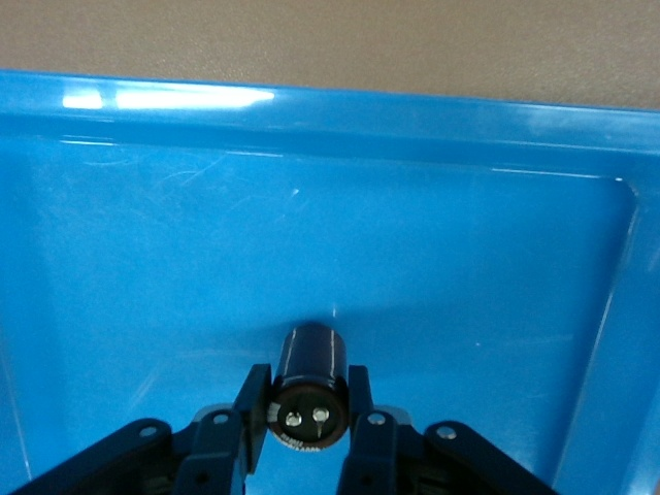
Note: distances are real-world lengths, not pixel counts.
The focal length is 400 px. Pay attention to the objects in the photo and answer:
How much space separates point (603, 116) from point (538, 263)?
0.068m

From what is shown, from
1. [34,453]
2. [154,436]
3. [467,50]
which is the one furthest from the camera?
[34,453]

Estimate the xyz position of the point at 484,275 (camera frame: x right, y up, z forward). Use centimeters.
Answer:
(6.8, -1.1, 18.0)

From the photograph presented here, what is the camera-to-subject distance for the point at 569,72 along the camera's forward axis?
15.7cm

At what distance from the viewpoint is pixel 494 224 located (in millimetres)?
172

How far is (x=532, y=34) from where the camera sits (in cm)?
15.3

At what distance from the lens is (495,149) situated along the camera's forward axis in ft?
0.470

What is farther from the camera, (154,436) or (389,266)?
(389,266)

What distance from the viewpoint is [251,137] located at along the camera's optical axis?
15.4 centimetres

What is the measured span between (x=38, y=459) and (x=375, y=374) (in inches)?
7.51

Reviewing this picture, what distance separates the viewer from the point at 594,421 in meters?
0.190

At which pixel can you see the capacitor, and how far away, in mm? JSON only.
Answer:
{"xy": [306, 384], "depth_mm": 139}

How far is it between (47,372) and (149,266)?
83 millimetres

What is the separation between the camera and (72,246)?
179mm

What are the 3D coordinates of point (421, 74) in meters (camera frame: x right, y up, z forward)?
(0.035, 0.070, 0.158)

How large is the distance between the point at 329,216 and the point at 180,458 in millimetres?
105

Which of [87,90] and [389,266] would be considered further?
[389,266]

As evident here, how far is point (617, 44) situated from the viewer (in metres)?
0.153
